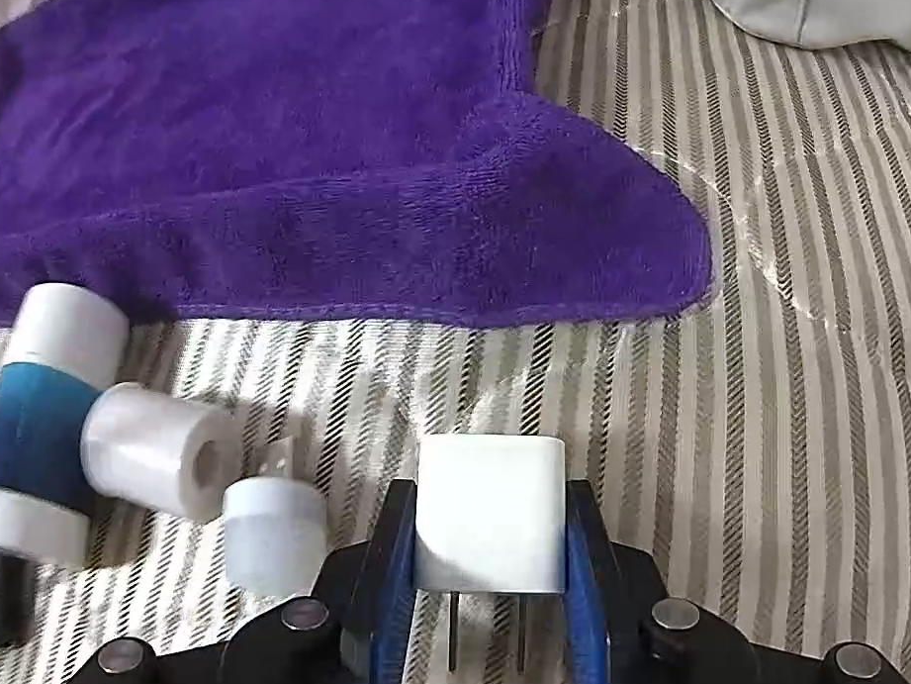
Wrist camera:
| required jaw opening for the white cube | 0.026 metres. |
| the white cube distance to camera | 0.104 metres. |
